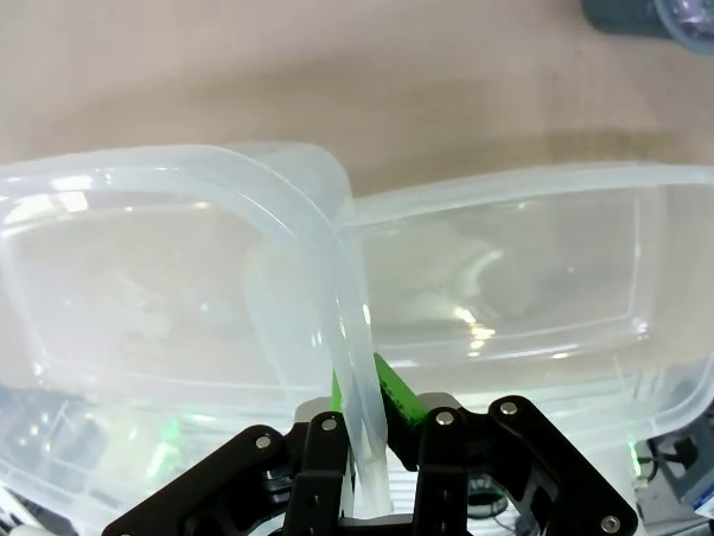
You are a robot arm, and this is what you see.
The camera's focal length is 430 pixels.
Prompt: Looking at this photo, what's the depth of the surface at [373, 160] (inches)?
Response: Approximately 12.1 in

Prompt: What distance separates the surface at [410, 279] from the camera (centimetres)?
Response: Approximately 34.6 cm

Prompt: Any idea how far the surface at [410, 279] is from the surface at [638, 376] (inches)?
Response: Approximately 10.1 in

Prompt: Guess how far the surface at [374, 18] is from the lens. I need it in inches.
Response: Approximately 10.2 in

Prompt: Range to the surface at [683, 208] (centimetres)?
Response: Approximately 27.9 cm

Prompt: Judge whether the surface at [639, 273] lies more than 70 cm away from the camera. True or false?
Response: False

